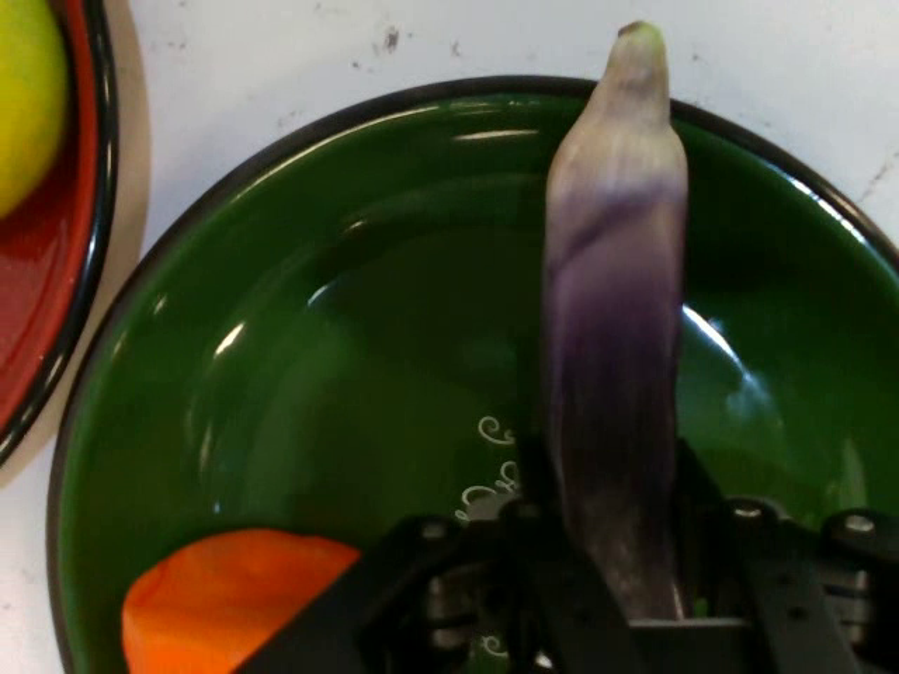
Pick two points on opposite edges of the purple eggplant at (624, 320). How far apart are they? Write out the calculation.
Real size ≈ 2.5 cm
Opposite edges: (544, 320), (680, 321)
Apparent size = sqrt((680 - 544)^2 + (321 - 320)^2) = 136 px
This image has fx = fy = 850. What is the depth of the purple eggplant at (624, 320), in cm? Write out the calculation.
Depth = focal length * real size / apparent size = 850 * 2.5 / 136 = 15.6 cm
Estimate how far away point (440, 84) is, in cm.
20.1
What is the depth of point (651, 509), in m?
0.156
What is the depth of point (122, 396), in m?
0.213
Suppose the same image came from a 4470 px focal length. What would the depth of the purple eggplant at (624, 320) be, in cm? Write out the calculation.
Depth = focal length * real size / apparent size = 4470 * 2.5 / 136 = 82.2 cm
